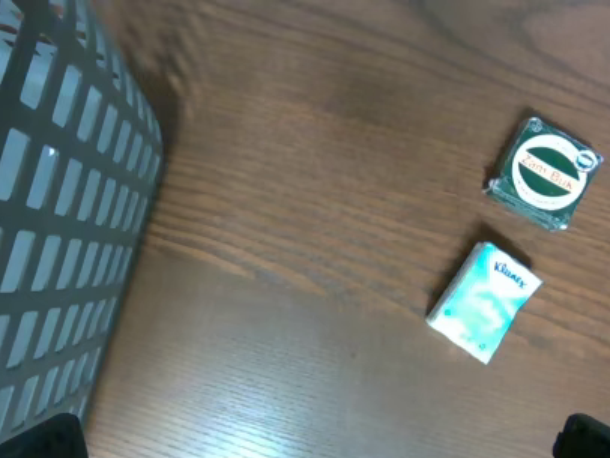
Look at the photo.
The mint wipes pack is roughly 2.0 in across.
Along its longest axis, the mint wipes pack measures 2.9 in.
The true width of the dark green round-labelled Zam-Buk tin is 2.5 in.
